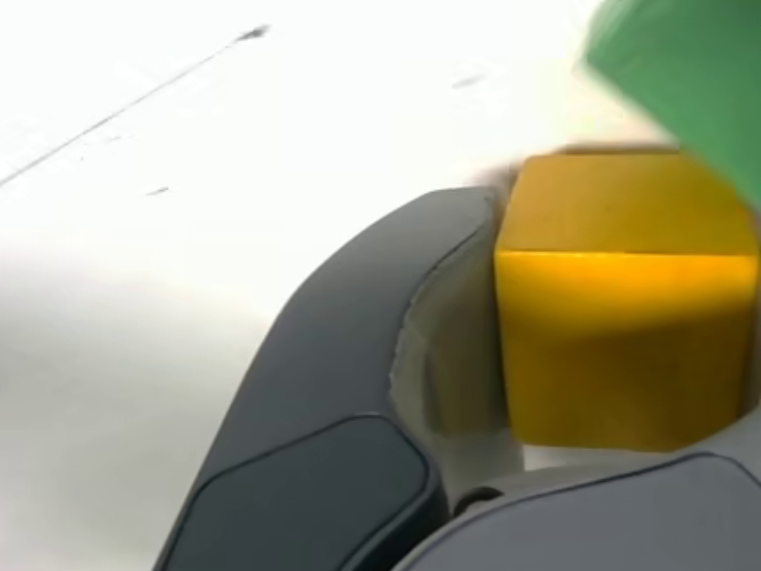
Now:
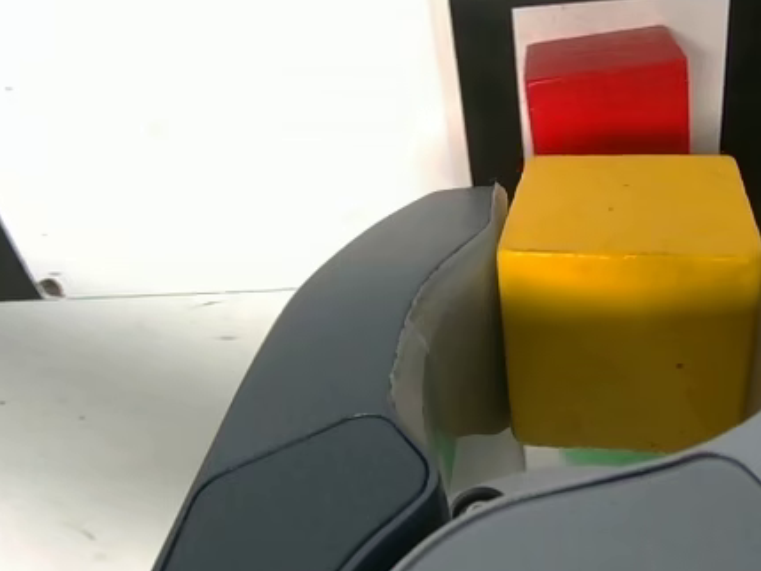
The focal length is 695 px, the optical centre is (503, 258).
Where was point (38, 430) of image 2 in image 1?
[40, 416]
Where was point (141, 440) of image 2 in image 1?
[146, 398]
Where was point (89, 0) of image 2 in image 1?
out of view
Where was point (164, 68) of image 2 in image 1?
out of view
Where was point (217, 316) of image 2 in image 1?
[130, 158]
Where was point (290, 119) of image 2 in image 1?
out of view
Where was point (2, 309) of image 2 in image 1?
out of view
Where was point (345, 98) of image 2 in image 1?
out of view
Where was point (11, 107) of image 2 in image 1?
out of view
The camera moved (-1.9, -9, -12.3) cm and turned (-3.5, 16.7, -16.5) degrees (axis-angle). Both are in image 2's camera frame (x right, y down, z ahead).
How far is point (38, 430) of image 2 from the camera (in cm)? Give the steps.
Same point in image 1: (40, 416)
Lens distortion: small
With the camera's turn undone = (40, 416) rotated by (3.5, -16.7, 16.5) degrees = (-360, 200)
Disparity in x = -360 - 38 = -398 px
Pixels from centre = -360 - 503 = -863 px
Depth = (focal length * move right - pixels from centre * move ahead) / disparity = (695 * (-1.9) - (-863) * (-12.3)) / (-398) = (-1320.5 - 10614.9) / (-398) = -11935.4 / (-398) = 30.0 cm
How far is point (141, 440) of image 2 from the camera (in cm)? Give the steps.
Same point in image 1: (146, 398)
Lens distortion: small
With the camera's turn undone = (146, 398) rotated by (3.5, -16.7, 16.5) degrees = (-187, 218)
Disparity in x = -187 - 141 = -328 px
Pixels from centre = -187 - 503 = -690 px
Depth = (focal length * move right - pixels from centre * move ahead) / disparity = (695 * (-1.9) - (-690) * (-12.3)) / (-328) = (-1320.5 - 8487) / (-328) = -9807.5 / (-328) = 29.9 cm
